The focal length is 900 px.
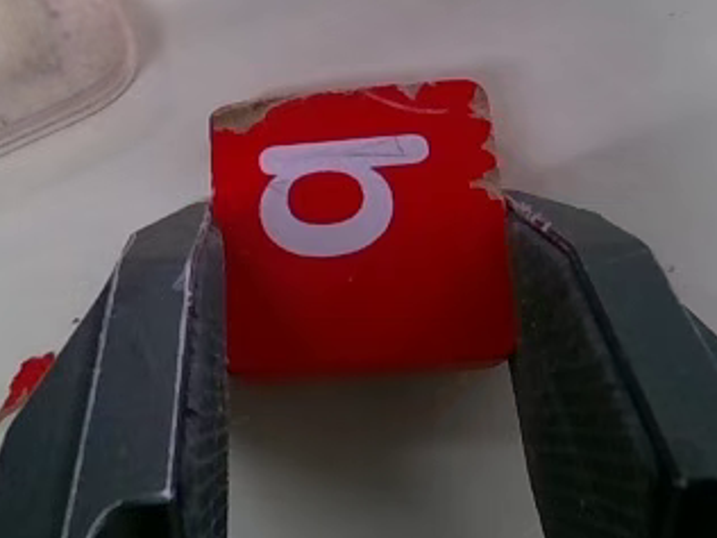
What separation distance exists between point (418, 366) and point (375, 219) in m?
0.02

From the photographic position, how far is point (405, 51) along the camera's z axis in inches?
4.43

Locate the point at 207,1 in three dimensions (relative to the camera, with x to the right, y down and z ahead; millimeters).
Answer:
(-19, -34, 112)

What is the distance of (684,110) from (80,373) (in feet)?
0.26

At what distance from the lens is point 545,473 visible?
8.5 centimetres

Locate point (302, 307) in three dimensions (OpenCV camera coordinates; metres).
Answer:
(-0.006, 0.004, 0.094)

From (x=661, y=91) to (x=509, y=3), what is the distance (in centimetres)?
2.2

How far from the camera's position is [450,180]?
9.6 centimetres

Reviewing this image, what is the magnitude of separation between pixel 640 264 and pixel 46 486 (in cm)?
5.1

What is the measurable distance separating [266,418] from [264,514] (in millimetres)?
10

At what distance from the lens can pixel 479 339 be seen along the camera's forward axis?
93 mm

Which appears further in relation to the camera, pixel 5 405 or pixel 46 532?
pixel 5 405

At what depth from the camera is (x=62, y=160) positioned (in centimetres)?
10.7

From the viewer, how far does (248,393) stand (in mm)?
105

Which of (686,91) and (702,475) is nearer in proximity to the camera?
(702,475)

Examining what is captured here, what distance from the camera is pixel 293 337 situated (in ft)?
0.31

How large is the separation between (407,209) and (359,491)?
31 mm

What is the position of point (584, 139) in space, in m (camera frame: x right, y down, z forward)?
(0.027, -0.016, 0.111)

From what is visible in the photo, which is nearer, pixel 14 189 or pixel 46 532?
pixel 46 532

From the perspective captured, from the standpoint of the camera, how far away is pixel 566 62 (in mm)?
112

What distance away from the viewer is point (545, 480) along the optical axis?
8.5cm
